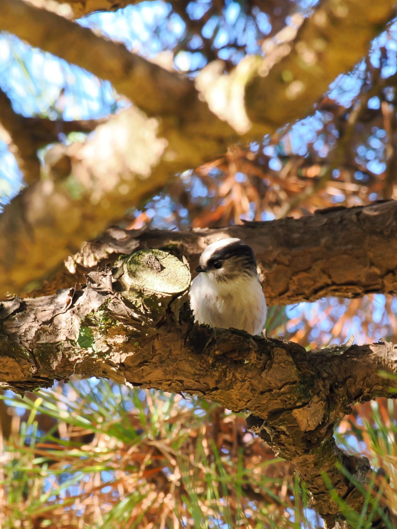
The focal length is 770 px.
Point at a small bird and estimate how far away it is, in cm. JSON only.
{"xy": [228, 288], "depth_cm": 57.2}
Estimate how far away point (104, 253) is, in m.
0.57
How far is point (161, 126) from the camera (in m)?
0.43
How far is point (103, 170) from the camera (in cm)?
45.6
